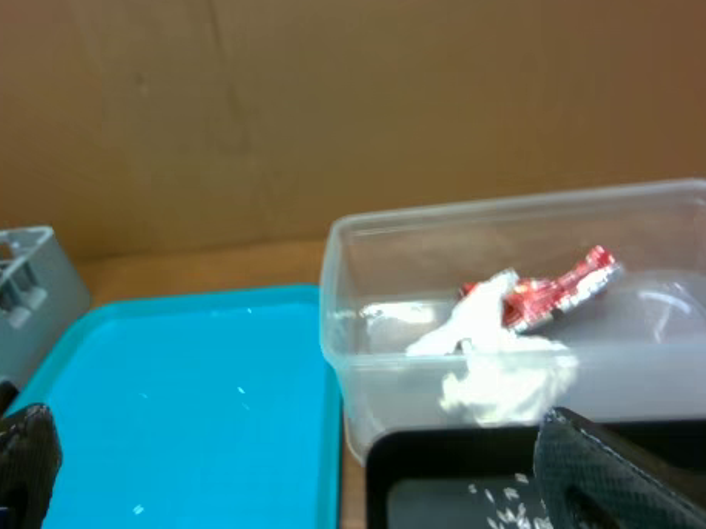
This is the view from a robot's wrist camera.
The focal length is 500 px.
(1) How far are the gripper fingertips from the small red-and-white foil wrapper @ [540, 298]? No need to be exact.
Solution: I'd put it at 0.39 m.
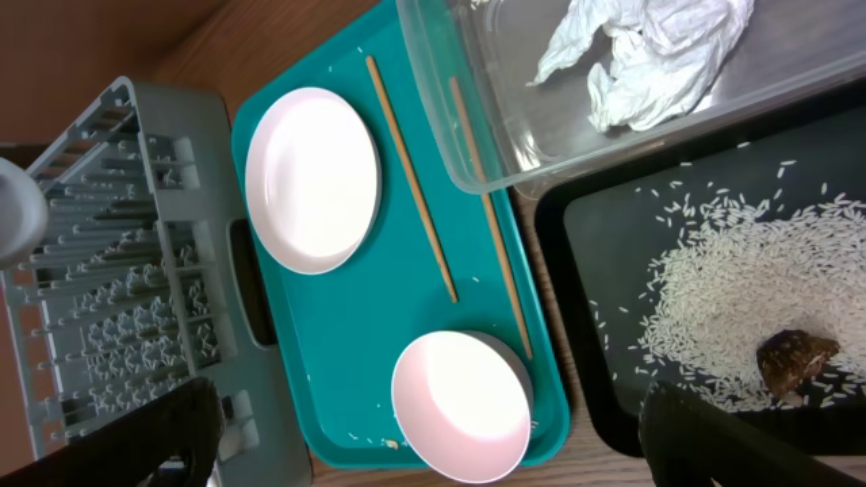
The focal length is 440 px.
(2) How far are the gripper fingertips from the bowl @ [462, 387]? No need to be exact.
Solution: I'd put it at 0.30 m.
